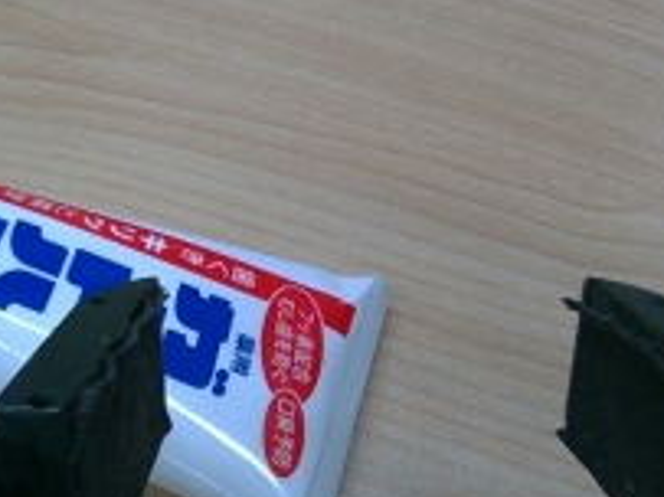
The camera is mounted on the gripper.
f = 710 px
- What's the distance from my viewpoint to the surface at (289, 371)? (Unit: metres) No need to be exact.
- 0.13 m, roughly.
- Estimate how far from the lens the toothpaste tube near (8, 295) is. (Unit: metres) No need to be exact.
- It's 0.13 m away.
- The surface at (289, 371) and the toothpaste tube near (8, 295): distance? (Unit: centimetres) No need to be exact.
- It comes to 5 cm.
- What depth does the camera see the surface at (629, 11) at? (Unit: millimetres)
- Its depth is about 231 mm.
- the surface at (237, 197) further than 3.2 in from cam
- yes
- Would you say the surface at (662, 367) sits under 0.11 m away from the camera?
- yes
